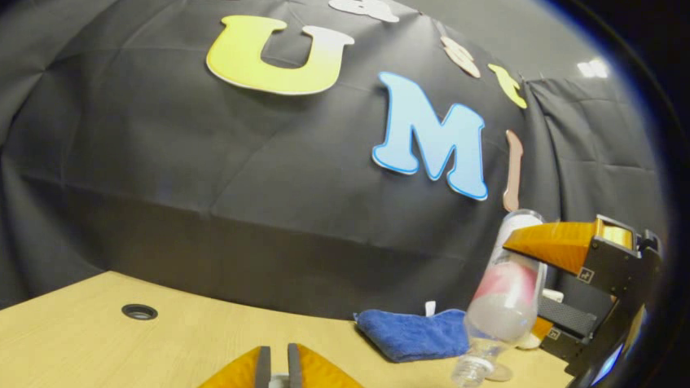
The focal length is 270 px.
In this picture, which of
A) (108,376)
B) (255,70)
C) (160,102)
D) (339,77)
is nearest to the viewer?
(108,376)

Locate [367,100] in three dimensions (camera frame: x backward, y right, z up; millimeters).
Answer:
(-617, 69, 264)

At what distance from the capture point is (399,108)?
64.9 centimetres

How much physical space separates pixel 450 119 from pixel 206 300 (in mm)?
819

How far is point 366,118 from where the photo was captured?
0.604 meters

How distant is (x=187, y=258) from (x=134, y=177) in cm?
22.1

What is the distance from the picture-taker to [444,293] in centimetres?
62.2

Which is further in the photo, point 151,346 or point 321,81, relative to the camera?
point 321,81

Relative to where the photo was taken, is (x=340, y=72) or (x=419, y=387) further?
(x=340, y=72)

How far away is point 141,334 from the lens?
198mm

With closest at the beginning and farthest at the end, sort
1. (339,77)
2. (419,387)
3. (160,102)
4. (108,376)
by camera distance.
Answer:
(108,376)
(419,387)
(160,102)
(339,77)

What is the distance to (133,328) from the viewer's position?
0.670ft

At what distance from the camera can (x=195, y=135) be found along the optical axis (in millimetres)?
449

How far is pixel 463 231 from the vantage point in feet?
2.177

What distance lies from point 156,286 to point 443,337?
602mm

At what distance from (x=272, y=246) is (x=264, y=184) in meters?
0.139

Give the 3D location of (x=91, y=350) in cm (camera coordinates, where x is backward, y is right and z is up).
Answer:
(-11.8, -24.6, -17.4)

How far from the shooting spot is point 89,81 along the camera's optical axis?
0.355 metres

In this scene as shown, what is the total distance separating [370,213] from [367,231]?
0.144 feet

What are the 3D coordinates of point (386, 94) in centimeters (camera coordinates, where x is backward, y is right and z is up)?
(-64.3, 12.3, 29.6)

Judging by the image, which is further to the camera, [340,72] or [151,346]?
[340,72]

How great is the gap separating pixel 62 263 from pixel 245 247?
442 mm

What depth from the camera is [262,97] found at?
518 mm
